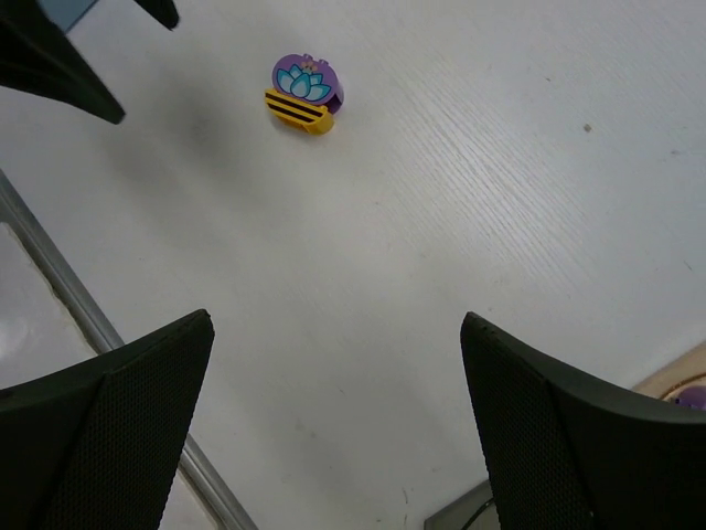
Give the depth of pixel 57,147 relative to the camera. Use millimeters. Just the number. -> 471
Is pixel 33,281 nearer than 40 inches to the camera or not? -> Yes
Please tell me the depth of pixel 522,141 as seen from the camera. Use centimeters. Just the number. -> 38.7
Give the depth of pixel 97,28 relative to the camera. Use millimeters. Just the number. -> 462
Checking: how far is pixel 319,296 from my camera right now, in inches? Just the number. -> 16.5
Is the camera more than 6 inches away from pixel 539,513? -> No
